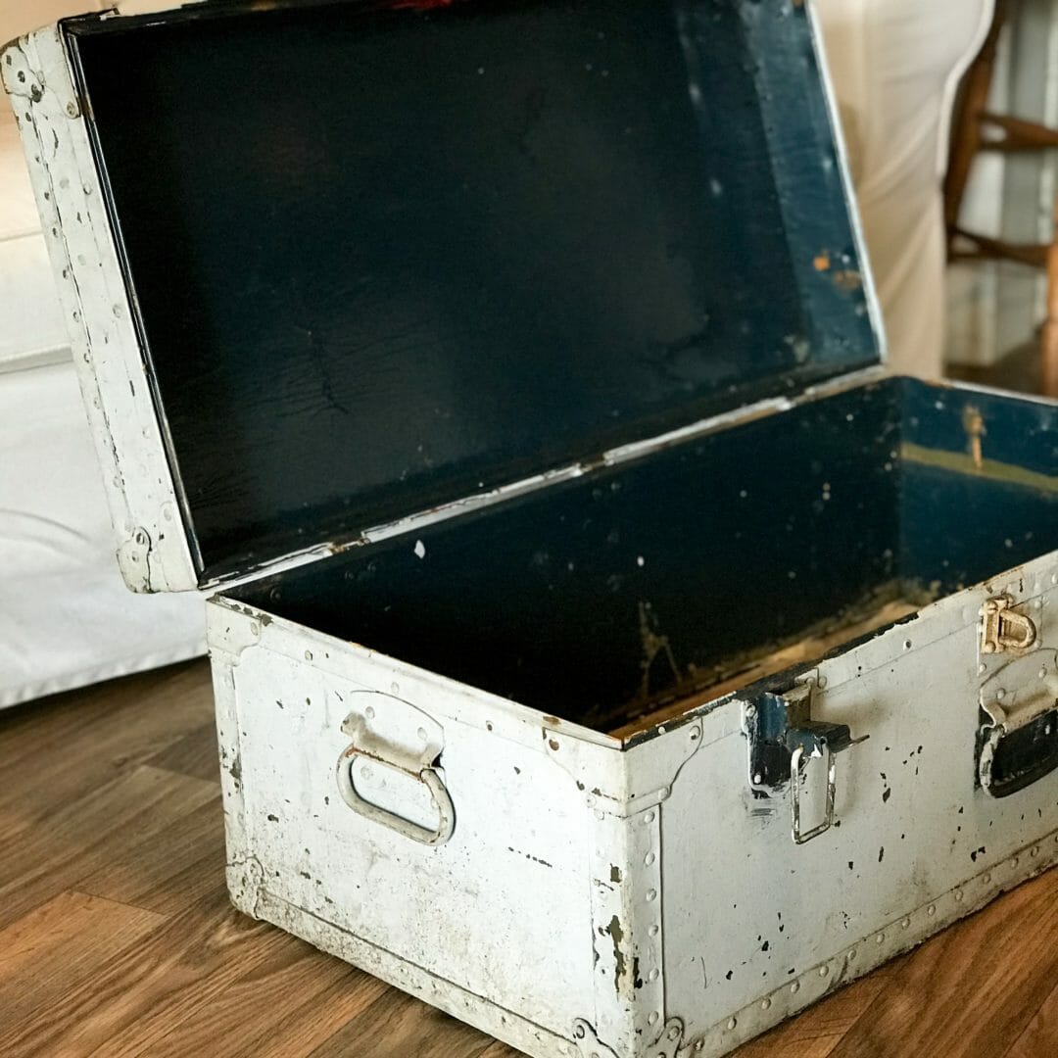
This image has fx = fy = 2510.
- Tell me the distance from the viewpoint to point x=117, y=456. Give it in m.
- Approximately 1.81 m.
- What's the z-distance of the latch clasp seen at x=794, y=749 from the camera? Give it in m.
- Approximately 1.65 m.
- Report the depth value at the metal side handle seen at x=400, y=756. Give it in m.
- Approximately 1.70 m.
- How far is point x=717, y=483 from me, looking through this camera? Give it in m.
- Approximately 2.19 m.
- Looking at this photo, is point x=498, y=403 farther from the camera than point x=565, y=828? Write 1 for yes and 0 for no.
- 1
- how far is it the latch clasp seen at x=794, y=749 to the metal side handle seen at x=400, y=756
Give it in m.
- Approximately 0.27 m.
